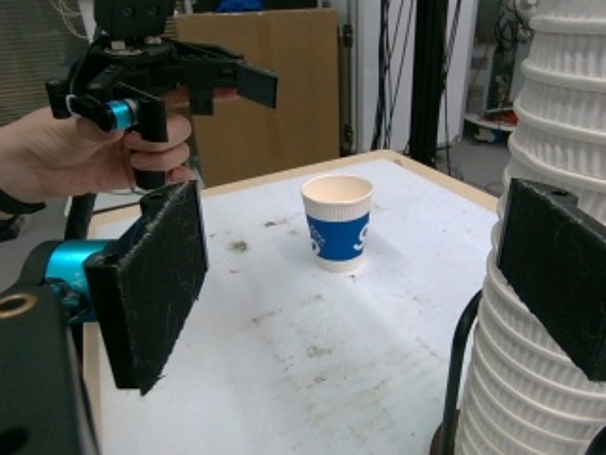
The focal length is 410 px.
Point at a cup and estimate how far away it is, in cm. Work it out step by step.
Pixel: (341, 232)
Edges: (337, 175), (337, 272)
Apparent size = 272 - 175 = 97 px
True size ≈ 11.3 cm
Depth = focal length * true size / apparent size = 410 * 11.3 / 97 = 47.8 cm
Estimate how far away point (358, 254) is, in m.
0.468
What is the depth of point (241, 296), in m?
0.436
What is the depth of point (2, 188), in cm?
30.6
